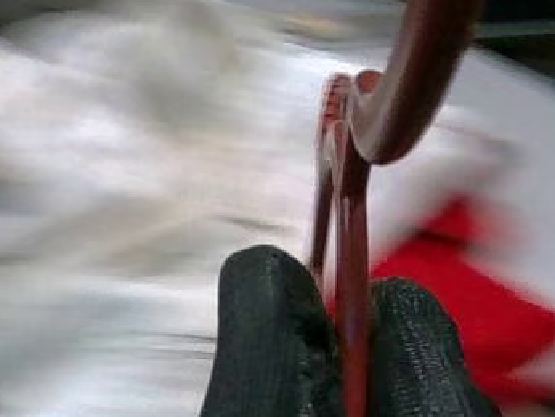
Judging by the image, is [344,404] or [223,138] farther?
[223,138]

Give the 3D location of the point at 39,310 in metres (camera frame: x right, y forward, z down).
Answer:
(-0.089, 0.239, 0.038)

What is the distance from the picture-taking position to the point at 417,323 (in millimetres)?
75

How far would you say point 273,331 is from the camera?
7.0 centimetres

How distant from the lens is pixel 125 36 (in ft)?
1.405

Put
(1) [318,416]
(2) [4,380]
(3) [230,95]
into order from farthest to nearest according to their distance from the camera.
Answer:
1. (3) [230,95]
2. (2) [4,380]
3. (1) [318,416]

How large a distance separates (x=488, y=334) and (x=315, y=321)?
0.226 m

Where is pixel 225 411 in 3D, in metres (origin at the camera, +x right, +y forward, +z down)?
(-0.005, 0.063, 0.020)

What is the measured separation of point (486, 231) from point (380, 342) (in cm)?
32.7

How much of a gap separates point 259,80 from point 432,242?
0.140m

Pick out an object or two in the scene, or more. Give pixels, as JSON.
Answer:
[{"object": "dark red hanger", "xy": [411, 72]}]

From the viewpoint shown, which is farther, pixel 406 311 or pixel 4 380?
pixel 4 380

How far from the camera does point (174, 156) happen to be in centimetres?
35.1

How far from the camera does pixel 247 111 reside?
37.8 centimetres

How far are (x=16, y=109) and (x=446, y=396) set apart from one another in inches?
12.92

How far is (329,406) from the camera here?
6.2cm

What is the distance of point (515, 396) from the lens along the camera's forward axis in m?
0.271

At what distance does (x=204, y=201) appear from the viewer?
31.6 cm
